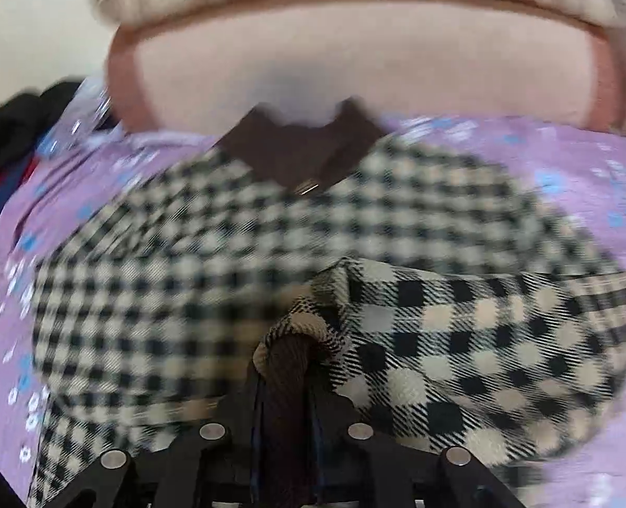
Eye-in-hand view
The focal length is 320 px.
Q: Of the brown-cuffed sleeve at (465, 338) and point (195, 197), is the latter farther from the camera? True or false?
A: true
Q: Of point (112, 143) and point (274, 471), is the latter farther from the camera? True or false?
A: false
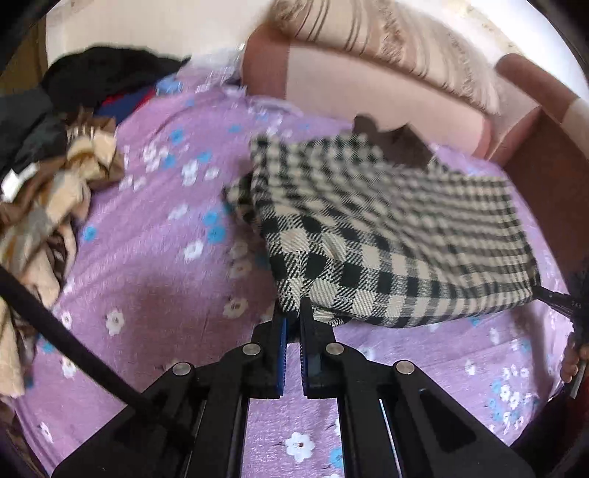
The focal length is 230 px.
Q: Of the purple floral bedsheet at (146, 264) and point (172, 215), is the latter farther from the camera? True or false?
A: true
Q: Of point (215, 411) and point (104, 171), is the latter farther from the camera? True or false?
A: true
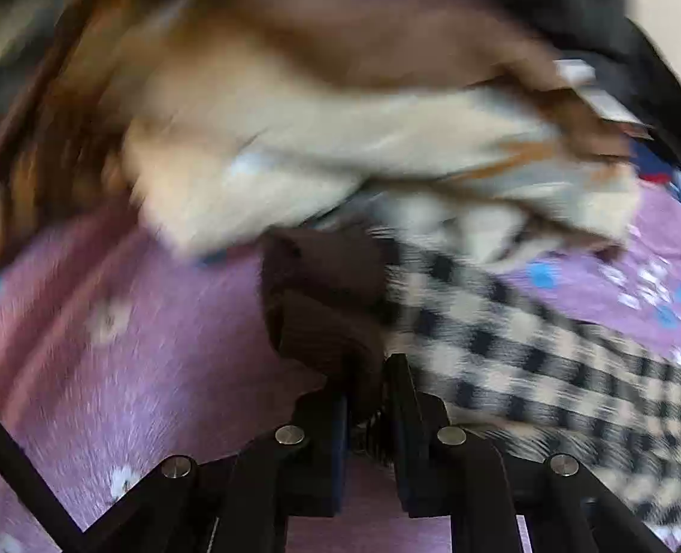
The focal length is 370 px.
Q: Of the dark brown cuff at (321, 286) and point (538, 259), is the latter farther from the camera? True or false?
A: true
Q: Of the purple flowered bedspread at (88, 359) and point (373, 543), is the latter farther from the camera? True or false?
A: false
